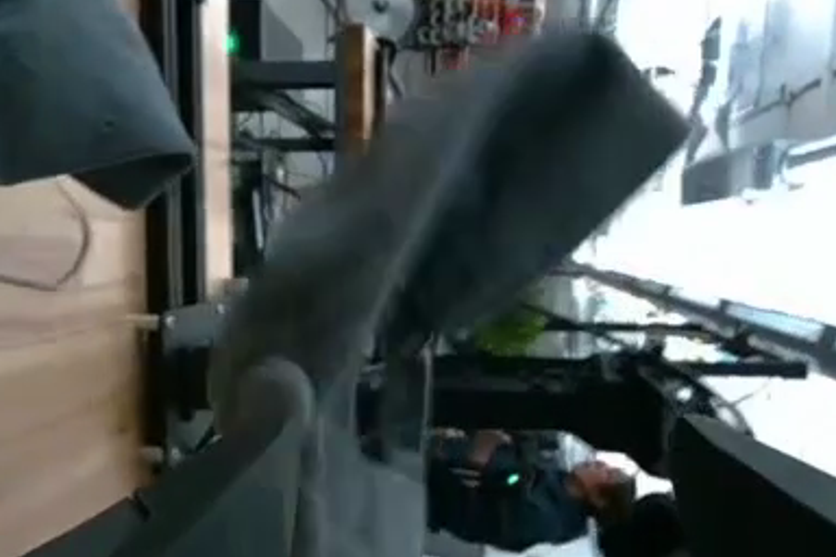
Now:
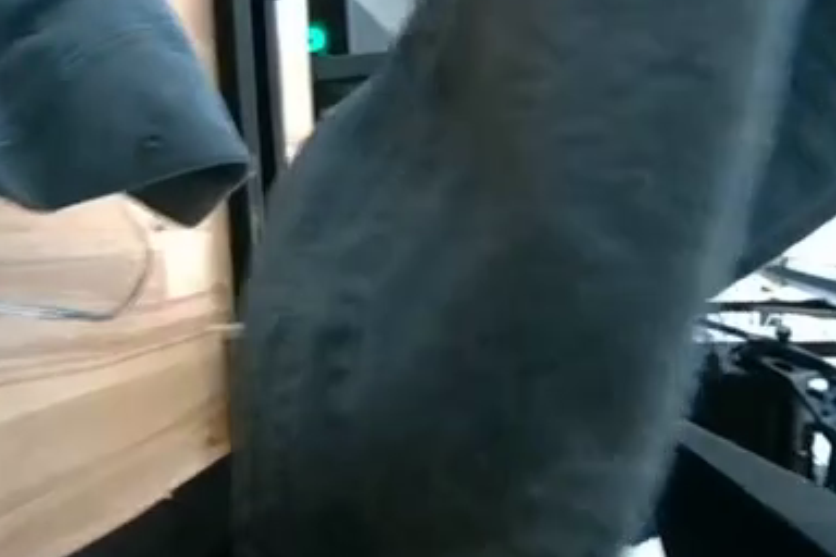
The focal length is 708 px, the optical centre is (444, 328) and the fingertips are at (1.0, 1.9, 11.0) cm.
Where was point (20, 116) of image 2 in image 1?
out of view
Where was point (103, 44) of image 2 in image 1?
[63, 35]
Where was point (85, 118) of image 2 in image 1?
[44, 102]
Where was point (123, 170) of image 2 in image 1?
[77, 153]
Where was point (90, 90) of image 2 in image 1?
[49, 76]
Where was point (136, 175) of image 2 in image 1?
[89, 158]
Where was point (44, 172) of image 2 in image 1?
[2, 150]
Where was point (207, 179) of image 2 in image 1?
[154, 167]
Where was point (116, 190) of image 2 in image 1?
[64, 171]
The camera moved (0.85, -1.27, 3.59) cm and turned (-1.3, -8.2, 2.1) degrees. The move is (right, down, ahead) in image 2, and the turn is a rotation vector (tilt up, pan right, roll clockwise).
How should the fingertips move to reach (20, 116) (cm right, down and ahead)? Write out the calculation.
In image 1: out of view, so can't triangulate
Estimated depth ≈ 22.1 cm
Right of the camera ≈ -13.4 cm
Down from the camera ≈ -6.7 cm
From the fingertips = (right, down, depth) − fingertips = (-13.4, -6.7, 22.1) − (1.0, 1.9, 11.0) = (-14.4, -8.6, 11.1) cm
Between the fingers? no
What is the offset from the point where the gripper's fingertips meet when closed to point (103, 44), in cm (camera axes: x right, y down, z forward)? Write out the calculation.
In image 1: (63, 35)
Lens distortion: small
Corrected for the turn = (63, 35) rotated by (1.3, 8.2, -2.1) degrees = (172, 47)
Disparity in x = 172 − 103 = 69 px
Pixels from centre = 172 − 444 = -272 px
Depth = (focal length × move right − pixels from centre × move ahead) / disparity = (708 × 0.85 − (-272) × 3.59) / 69 = (601.8 − (-976.48)) / 69 = 1578.28 / 69 = 22.9 cm
Right of the camera ≈ -11.2 cm
Down from the camera ≈ -9.3 cm
From the fingertips = (right, down, depth) − fingertips = (-11.2, -9.3, 22.9) − (1.0, 1.9, 11.0) = (-12.2, -11.2, 11.9) cm
Between the fingers? no
